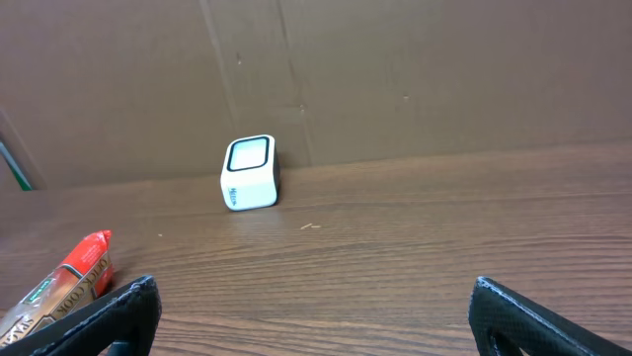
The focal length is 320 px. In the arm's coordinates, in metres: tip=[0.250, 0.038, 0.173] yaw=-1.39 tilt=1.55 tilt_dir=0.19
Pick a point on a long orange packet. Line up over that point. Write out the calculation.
Long orange packet: pixel (73, 286)
Spot straight below the gripper: below the image
Error right in the image ≈ -0.300 m
Error up in the image ≈ 0.193 m
Image right, in the arm's axes = (cos(yaw), sin(yaw)) = (cos(-1.39), sin(-1.39)) = (0.180, -0.984)
Image up, in the arm's axes = (-sin(yaw), cos(yaw)) = (0.984, 0.180)
Move = error right × image right + error up × image up = -0.300 × (0.180, -0.984) + 0.193 × (0.984, 0.180) = (0.136, 0.330) m
New position = tip + move = (0.250, 0.038) + (0.136, 0.330) = (0.386, 0.368) m
Distance to move = √(0.136² + 0.330²) = 0.357 m
Already lined up (within 0.02 m)? 0.357 ≥ 0.02, so no
